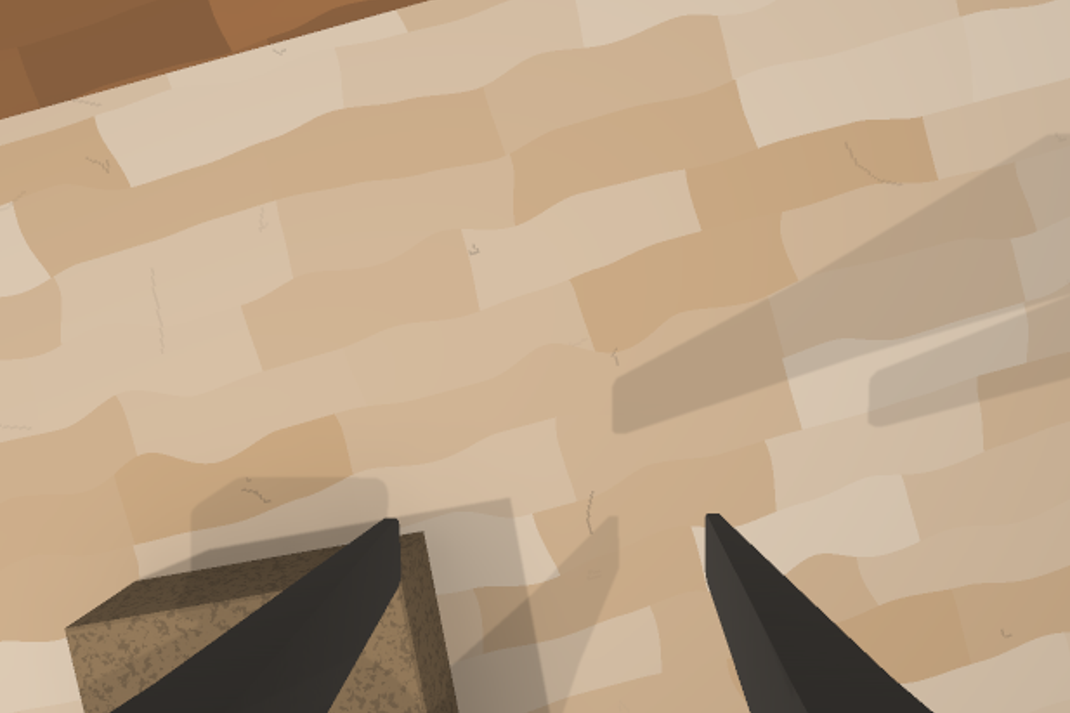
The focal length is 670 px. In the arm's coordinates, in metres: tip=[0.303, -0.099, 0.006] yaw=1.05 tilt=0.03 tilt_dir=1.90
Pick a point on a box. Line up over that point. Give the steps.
Box: at (375, 710)
Spot straight below the gripper: (559, 475)
Gap right in the image ≈ -0.047 m
Gap up in the image ≈ -0.051 m
Image right, in the arm's axes = (cos(yaw), sin(yaw)) = (cos(1.05), sin(1.05)) = (0.498, 0.867)
Image up, in the arm's axes = (-sin(yaw), cos(yaw)) = (-0.867, 0.498)
Move = gap right × image right + gap up × image up = -0.047 × (0.498, 0.867) + (-0.051) × (-0.867, 0.498) = (0.021, -0.066) m
New position = tip + move = (0.303, -0.099) + (0.021, -0.066) = (0.324, -0.165) m
Distance to move = √(0.021² + (-0.066)²) = 0.069 m
Lined up before the move (within 0.02 m)? 0.069 ≥ 0.02, so no
